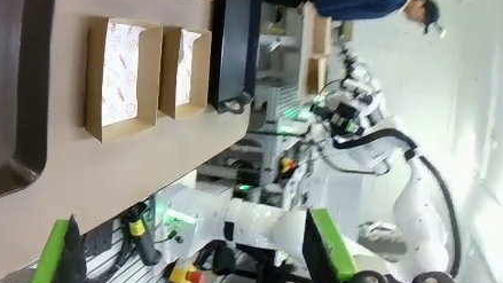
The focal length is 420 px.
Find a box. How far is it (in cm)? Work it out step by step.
Location: (151, 37)
Endpoints: (118, 138), (126, 20)
Size in pixels = √((126 - 118)² + (138 - 20)²) = 118 px
Physical size ≈ 15.4 cm
Depth = focal length · physical size / size in pixels = 420 · 15.4 / 118 = 54.8 cm
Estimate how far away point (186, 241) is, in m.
1.039
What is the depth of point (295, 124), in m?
3.021
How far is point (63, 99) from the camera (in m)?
0.442
